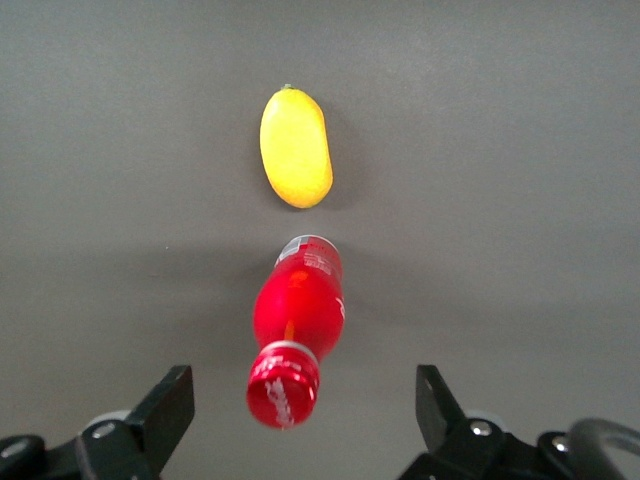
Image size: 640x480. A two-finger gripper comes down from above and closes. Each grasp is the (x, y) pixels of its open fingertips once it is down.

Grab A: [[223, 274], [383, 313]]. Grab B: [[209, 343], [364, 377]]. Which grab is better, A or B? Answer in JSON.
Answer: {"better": "B", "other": "misses"}

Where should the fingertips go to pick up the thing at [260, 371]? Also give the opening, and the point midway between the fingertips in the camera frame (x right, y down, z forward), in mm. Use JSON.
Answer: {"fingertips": [[234, 348], [343, 367]], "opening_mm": 49, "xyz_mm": [-16, 52, 171]}

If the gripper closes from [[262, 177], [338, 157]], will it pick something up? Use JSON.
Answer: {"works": true}

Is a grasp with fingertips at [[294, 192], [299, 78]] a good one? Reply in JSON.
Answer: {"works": false, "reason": "finger_hits_object"}

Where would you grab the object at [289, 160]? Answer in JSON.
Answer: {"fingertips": [[252, 159], [342, 143]]}

